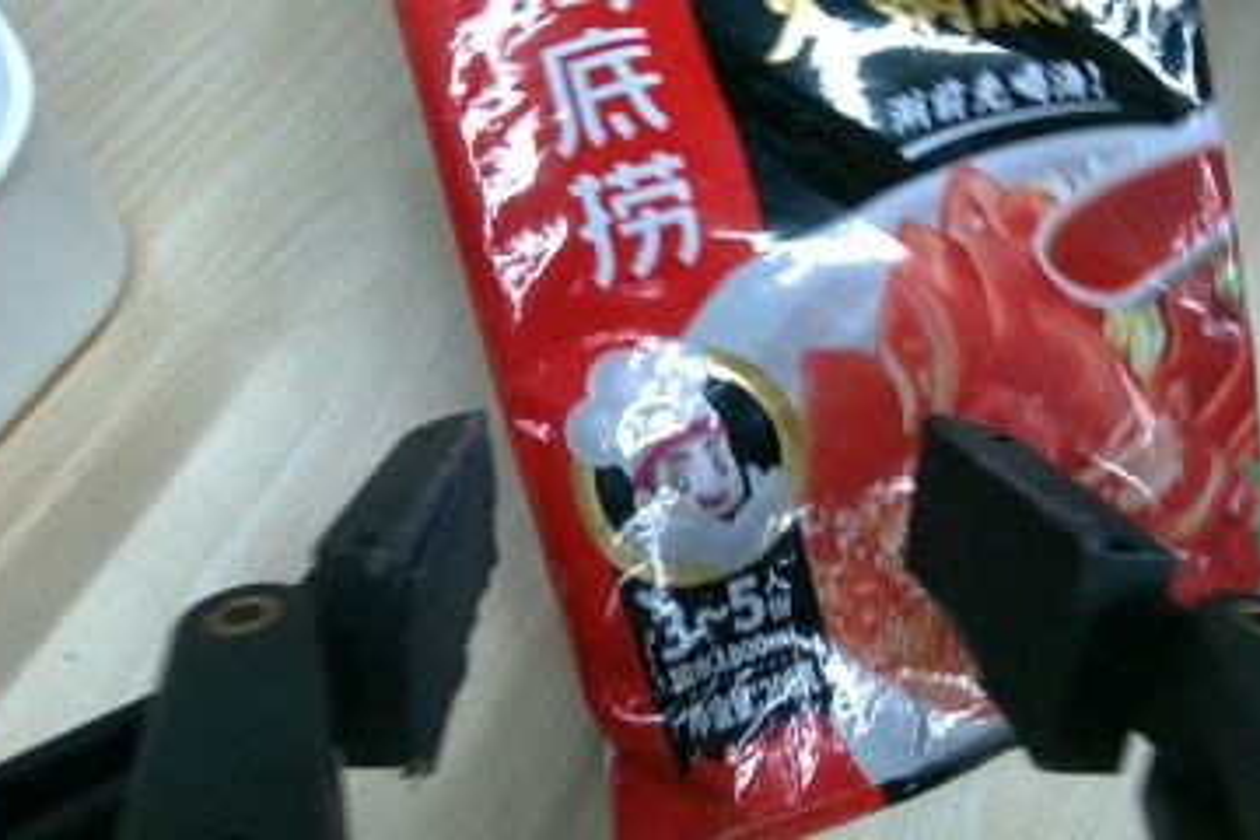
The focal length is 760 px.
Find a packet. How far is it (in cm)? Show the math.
Pixel: (876, 316)
Edge pixels: (513, 442), (1238, 252)
Size in pixels = sqrt((1238 - 513)^2 + (442 - 252)^2) = 749 px
Actual size: about 14.1 cm
Distance from the camera = focal length * actual size / size in pixels = 760 * 14.1 / 749 = 14.3 cm
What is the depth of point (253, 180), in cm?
16.9
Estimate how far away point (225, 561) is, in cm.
14.3
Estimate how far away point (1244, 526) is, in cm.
14.1
